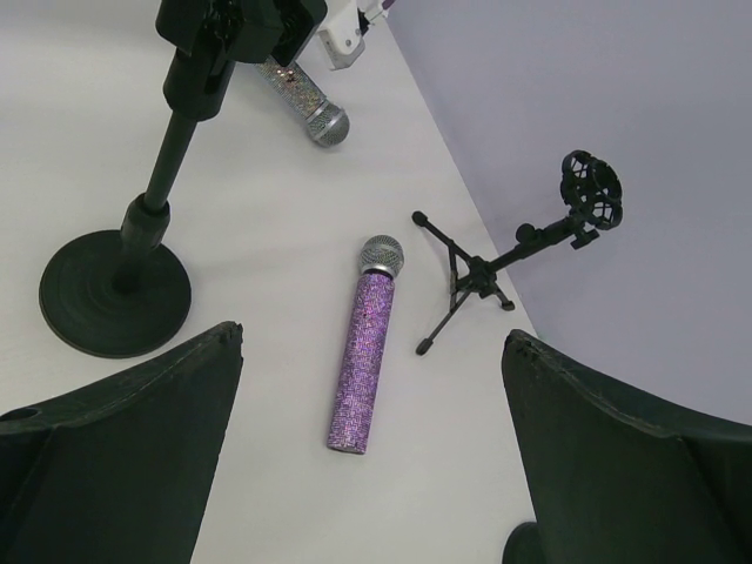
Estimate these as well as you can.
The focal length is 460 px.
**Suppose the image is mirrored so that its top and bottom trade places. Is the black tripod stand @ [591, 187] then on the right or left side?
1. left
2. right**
2

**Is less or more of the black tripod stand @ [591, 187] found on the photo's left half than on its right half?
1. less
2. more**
1

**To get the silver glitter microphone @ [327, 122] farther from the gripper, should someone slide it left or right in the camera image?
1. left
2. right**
1

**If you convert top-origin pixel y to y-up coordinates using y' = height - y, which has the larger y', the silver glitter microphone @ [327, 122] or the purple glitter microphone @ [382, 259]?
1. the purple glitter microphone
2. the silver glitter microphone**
2

